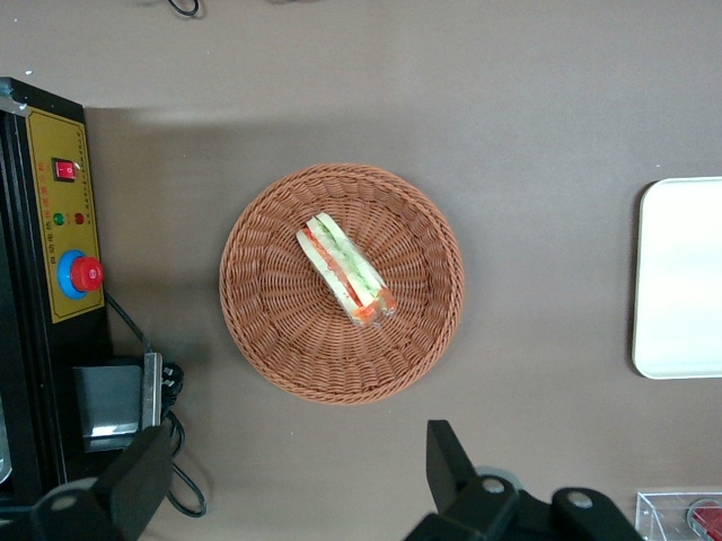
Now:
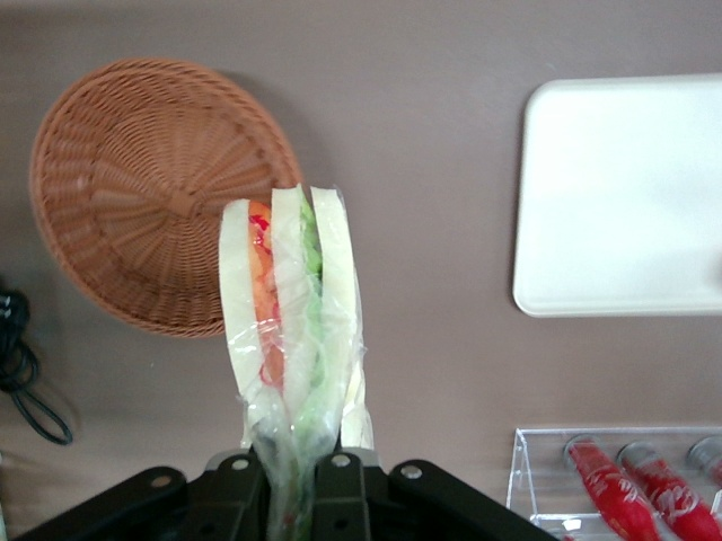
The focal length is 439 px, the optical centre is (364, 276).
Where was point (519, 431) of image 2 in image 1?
[641, 494]
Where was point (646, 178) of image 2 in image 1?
out of view
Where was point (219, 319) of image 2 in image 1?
[375, 387]
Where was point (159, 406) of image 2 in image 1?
[293, 475]
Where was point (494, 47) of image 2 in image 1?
[612, 151]
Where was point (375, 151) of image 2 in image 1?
[510, 235]
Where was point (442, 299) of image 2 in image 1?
[567, 365]
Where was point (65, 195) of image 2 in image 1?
[244, 275]
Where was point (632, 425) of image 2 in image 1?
out of view
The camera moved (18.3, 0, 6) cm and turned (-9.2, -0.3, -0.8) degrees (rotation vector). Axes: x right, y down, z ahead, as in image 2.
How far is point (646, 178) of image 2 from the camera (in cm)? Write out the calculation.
Match in image 1: out of view, so can't triangulate
Estimated depth ≈ 49.2 cm
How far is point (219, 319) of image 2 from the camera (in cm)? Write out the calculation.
Match in image 1: (375, 387)
Lens distortion: small
With the camera's turn undone = (375, 387) rotated by (9.2, 0.3, 0.8) degrees = (376, 314)
Parallax in x = 376 − 219 = 157 px
Pixels from centre = 376 − 364 = 12 px
Depth = (focal length × move right − pixels from centre × move ahead) / parallax = (439 × 18.3 − 12 × 6) / 157 = (8033.7 − 72) / 157 = 7961.7 / 157 = 50.7 cm
